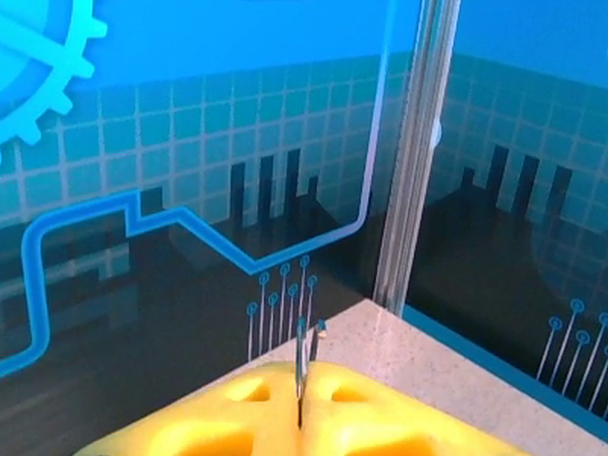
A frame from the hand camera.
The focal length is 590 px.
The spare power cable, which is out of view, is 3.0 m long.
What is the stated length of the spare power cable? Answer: The spare power cable is stated to be 3.0 m long.
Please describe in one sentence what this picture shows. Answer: The picture shows a yellow gripper with thin pointed tips in front of the corner of an enclosure, where a silvery upright post stands between blue and black panels printed with grids, lines and a gear shape.
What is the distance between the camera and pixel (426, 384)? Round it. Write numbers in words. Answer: eighty-one centimetres
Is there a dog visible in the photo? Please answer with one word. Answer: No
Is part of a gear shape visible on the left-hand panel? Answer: Yes, at the upper left.
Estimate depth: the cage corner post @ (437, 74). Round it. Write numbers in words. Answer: eighty centimetres
